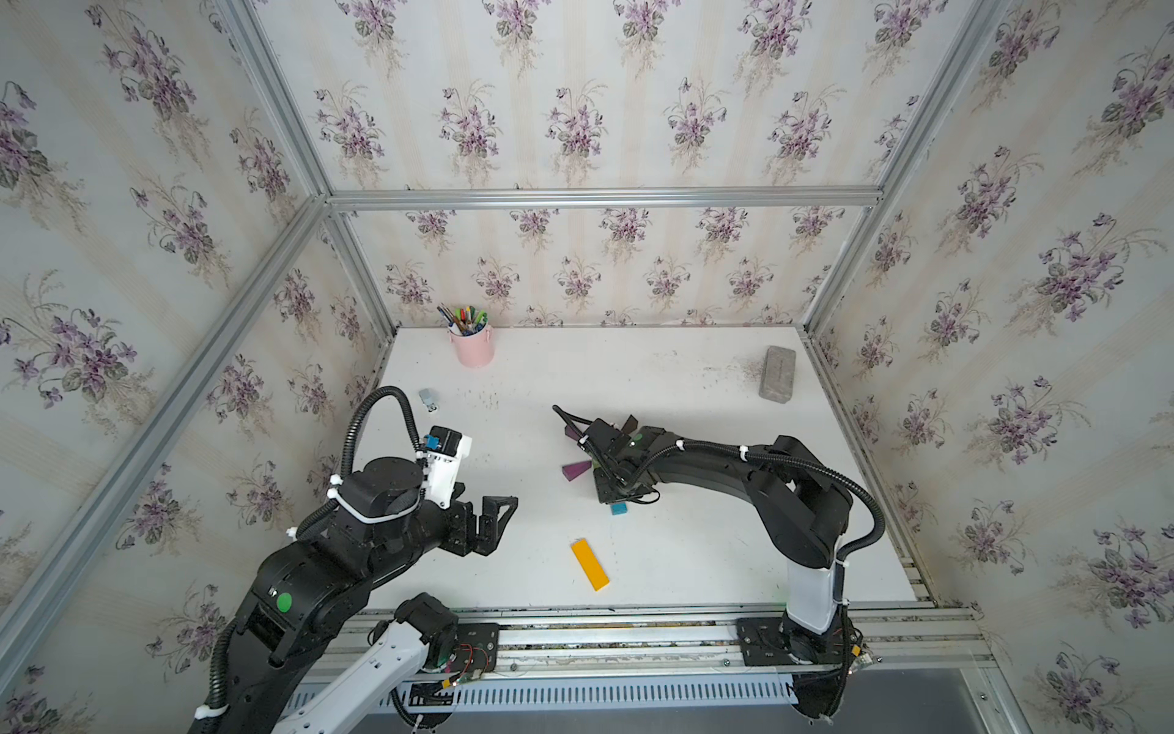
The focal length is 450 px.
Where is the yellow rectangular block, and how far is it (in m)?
(595, 575), 0.820 m
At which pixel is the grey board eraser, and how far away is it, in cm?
(778, 367), 110.4 cm
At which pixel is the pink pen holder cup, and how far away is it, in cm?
(473, 356), 112.9 cm
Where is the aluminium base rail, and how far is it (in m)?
(664, 662), 0.734 m
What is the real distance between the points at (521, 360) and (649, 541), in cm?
54.4
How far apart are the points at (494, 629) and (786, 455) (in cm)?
56.9
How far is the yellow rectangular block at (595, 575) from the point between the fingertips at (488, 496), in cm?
31.6
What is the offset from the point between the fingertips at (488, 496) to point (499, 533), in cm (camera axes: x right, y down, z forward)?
3.0, 2.6, -6.7
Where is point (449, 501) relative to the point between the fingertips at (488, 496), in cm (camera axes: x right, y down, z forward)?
-2.2, -2.3, -10.3
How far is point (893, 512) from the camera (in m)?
0.949
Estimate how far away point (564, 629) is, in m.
0.770
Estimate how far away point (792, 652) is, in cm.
72.2
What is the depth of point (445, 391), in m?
1.086
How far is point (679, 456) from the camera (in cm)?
60.8
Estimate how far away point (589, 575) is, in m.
0.819
